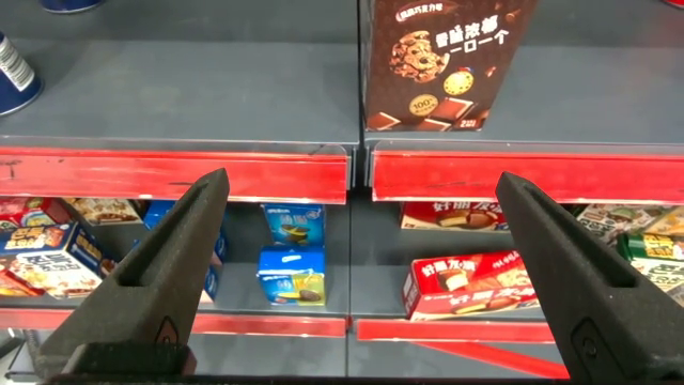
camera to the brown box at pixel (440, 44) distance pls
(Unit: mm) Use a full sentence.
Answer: From where the picture was taken, the brown box at pixel (440, 44) is about 203 mm away.
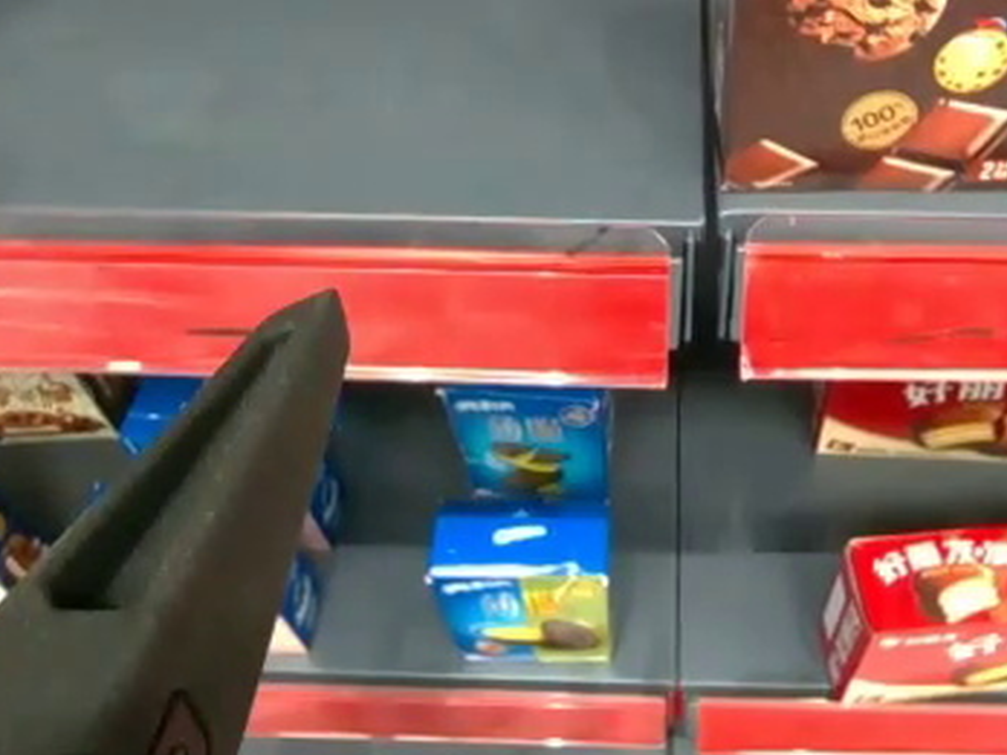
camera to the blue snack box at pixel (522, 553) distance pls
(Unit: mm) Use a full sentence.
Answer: From where the picture was taken, the blue snack box at pixel (522, 553) is about 500 mm away.
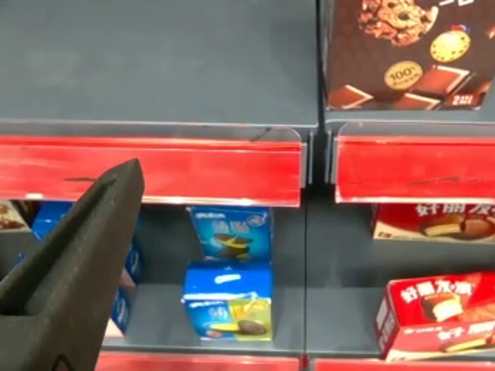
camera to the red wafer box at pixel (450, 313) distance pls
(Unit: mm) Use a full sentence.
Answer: From where the picture was taken, the red wafer box at pixel (450, 313) is about 493 mm away.
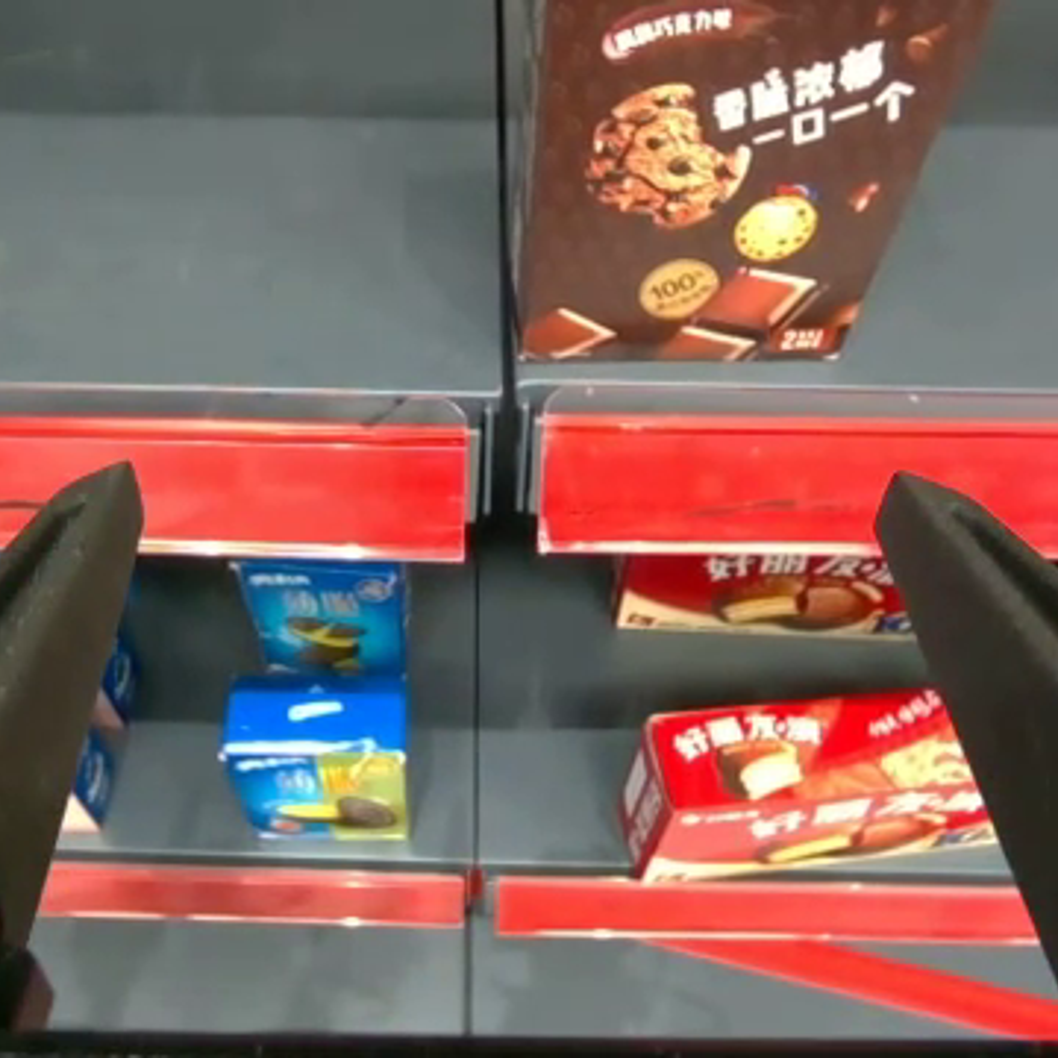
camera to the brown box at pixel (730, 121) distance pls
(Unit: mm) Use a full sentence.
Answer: From where the picture was taken, the brown box at pixel (730, 121) is about 203 mm away.
